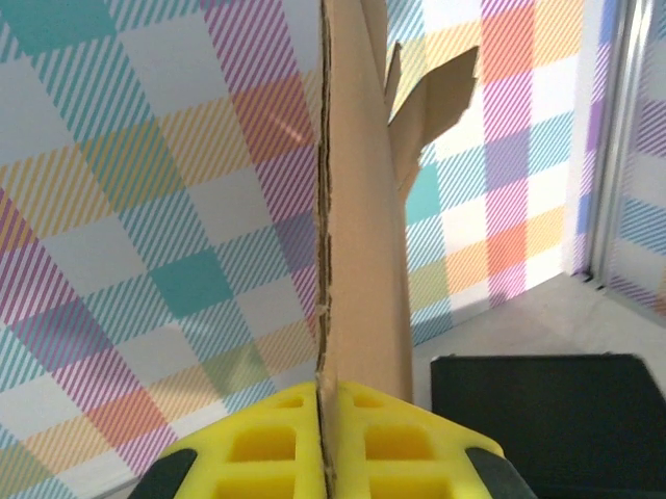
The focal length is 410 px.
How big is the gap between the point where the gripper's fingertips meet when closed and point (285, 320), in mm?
562

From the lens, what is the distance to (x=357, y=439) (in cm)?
6.6

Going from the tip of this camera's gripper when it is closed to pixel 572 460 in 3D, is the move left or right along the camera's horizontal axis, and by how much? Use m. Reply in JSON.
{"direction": "right", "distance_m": 0.293}

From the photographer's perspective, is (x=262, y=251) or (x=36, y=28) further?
(x=262, y=251)

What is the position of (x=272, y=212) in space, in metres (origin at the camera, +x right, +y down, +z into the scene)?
(-0.075, -0.052, 0.557)

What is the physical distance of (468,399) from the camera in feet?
1.90

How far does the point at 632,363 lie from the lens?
571mm

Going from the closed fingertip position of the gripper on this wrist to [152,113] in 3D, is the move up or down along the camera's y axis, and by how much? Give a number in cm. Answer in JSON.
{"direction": "up", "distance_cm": 18.9}

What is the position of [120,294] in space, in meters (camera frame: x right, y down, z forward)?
(-0.270, 0.057, 0.531)

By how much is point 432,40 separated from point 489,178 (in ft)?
0.80

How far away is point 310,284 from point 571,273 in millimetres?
580

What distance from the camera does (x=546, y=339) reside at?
0.71 metres

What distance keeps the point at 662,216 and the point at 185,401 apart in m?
0.86

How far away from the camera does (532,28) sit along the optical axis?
1.885 feet

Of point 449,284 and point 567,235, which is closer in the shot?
point 449,284

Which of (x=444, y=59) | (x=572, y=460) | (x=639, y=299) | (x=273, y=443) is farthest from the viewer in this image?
(x=639, y=299)

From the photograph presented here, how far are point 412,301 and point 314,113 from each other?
374mm

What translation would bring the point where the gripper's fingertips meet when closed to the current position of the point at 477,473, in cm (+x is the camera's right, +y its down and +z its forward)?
(2.0, -0.4, -3.7)

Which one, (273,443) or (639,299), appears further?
(639,299)

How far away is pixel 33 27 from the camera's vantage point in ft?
1.27

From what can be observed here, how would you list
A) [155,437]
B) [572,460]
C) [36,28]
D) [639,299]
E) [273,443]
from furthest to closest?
1. [639,299]
2. [155,437]
3. [572,460]
4. [36,28]
5. [273,443]

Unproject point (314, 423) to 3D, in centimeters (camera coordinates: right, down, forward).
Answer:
(-0.2, 3.0, 7.1)

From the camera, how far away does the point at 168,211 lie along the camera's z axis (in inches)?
19.94

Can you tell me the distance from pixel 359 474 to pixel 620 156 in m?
0.85

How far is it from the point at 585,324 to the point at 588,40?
470mm

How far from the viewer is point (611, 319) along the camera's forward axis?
720 mm

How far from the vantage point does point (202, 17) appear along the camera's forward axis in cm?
43.1
